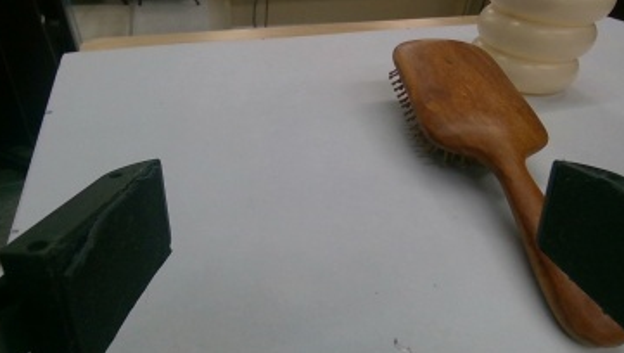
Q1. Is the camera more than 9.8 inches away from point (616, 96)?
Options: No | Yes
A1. Yes

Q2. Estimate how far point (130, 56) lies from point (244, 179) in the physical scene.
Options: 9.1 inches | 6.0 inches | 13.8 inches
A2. 9.1 inches

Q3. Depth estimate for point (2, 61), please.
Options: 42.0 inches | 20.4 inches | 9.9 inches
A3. 42.0 inches

